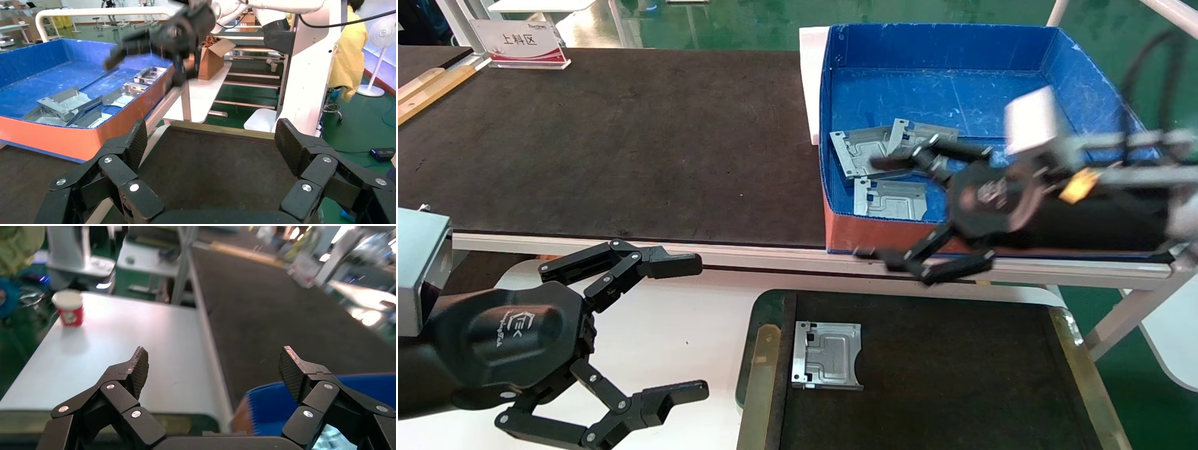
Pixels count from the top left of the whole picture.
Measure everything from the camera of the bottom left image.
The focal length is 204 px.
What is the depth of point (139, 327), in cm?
76.6
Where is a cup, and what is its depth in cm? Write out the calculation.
Pixel: (68, 307)
Edges: (66, 290), (70, 326)
Apparent size = sqrt((70 - 66)^2 + (326 - 290)^2) = 36 px
True size: about 11.8 cm
Depth = focal length * true size / apparent size = 204 * 11.8 / 36 = 66.9 cm
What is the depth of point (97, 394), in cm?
10.0
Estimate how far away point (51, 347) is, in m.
0.61
